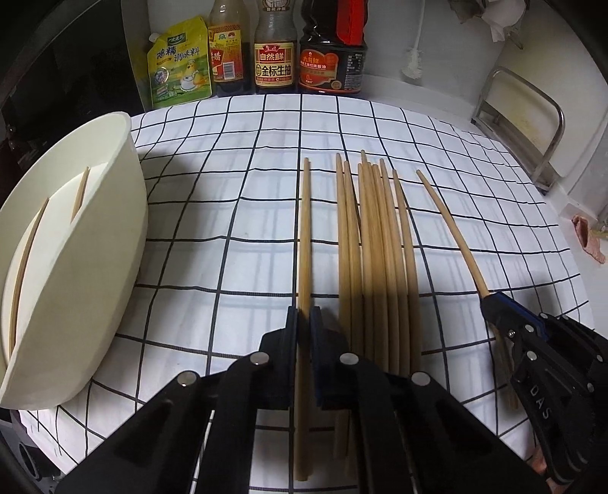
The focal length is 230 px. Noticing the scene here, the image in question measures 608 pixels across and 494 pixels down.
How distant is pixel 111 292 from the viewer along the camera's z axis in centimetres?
9.5

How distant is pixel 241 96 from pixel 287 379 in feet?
1.050

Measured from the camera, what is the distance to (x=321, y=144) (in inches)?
8.90

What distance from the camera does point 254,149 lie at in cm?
21.6

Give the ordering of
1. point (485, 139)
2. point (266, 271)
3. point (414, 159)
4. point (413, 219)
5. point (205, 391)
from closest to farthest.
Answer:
1. point (205, 391)
2. point (266, 271)
3. point (413, 219)
4. point (414, 159)
5. point (485, 139)

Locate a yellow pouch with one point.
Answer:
[179,68]

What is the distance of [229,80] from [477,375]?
454mm

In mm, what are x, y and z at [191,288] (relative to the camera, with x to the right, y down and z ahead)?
(-71, 21, 135)

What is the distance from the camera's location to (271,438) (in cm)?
9.2

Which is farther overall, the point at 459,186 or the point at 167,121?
the point at 167,121

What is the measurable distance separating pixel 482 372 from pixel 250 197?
21.9 centimetres

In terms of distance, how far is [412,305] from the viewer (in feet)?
0.438

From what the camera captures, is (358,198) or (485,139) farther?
(485,139)

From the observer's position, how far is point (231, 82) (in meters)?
0.278

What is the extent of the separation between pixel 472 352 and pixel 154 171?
1.069ft

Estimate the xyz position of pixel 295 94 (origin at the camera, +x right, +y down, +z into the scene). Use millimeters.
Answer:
(-11, -211, 253)

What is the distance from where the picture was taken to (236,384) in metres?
0.061

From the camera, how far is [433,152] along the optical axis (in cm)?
23.4
